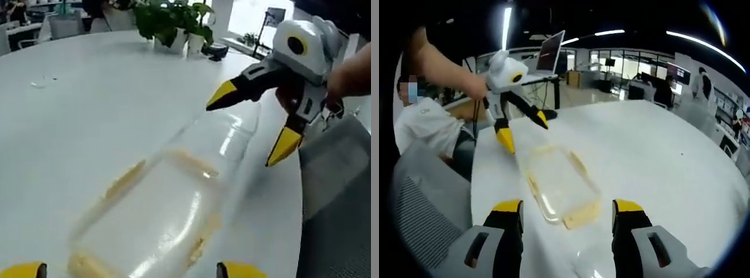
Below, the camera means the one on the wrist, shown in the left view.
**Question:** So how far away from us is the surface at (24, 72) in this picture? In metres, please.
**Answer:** 0.440m

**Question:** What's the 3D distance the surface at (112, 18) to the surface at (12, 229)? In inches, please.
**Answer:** 59.9in

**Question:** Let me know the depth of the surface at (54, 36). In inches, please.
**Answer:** 73.3in

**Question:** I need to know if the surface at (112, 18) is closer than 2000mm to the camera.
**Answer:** yep

